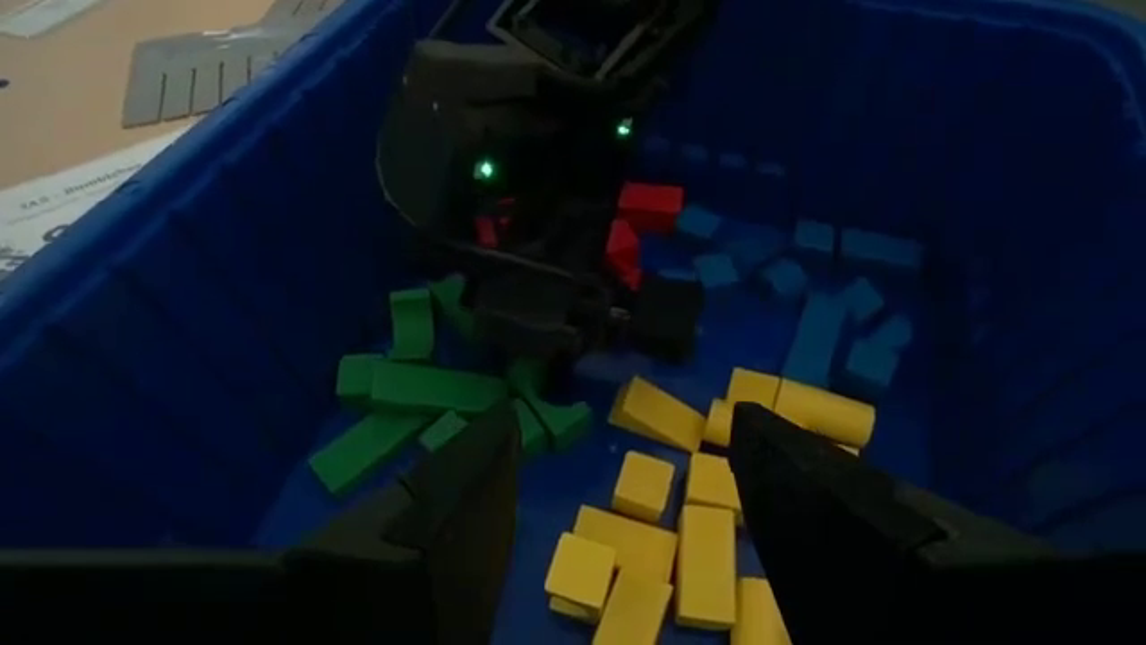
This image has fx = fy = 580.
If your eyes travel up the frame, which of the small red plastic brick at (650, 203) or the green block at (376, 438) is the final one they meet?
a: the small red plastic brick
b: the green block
a
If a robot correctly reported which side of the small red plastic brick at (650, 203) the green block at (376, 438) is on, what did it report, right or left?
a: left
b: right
a
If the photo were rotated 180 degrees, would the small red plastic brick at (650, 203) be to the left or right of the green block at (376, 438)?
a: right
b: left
b
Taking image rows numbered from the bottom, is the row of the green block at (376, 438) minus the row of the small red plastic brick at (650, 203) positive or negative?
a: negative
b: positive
a
